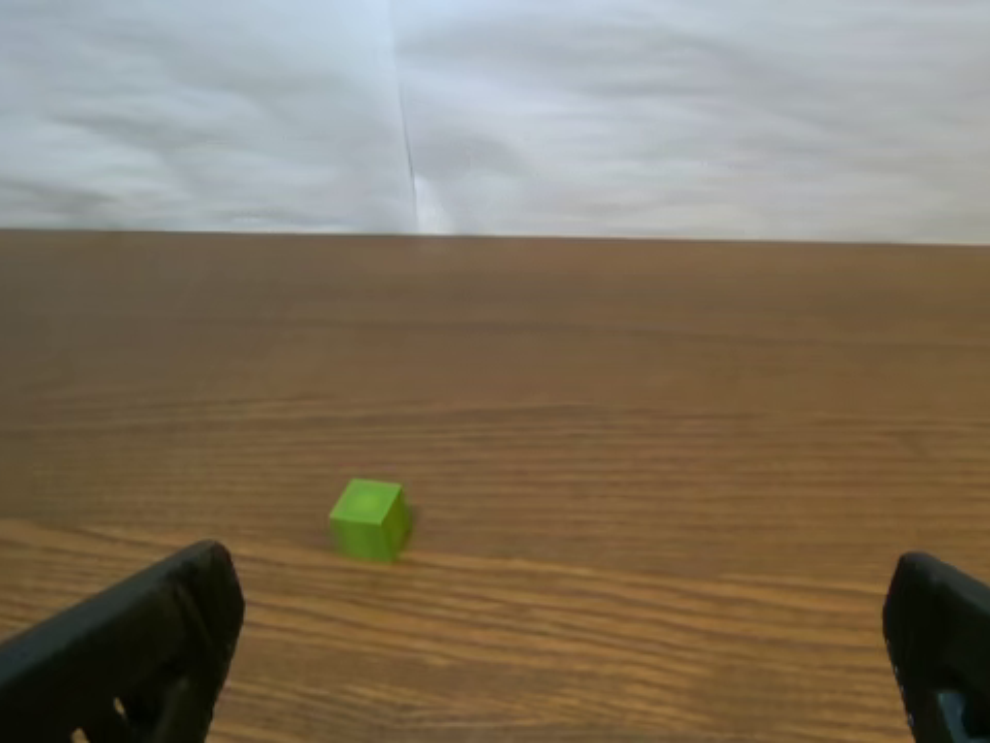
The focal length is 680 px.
Along the gripper's pointing direction, the small green cube at (370, 514) lies ahead of the fingertips by 172 mm.
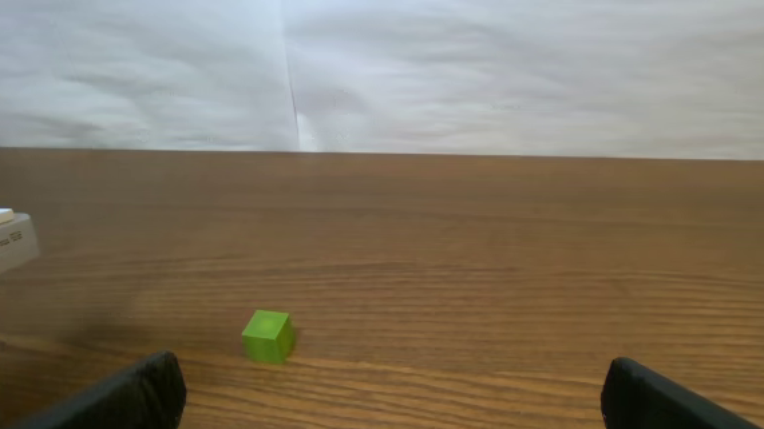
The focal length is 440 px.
Along the gripper's pointing direction, the small green cube at (268, 333) lies ahead of the fingertips by 172 mm.
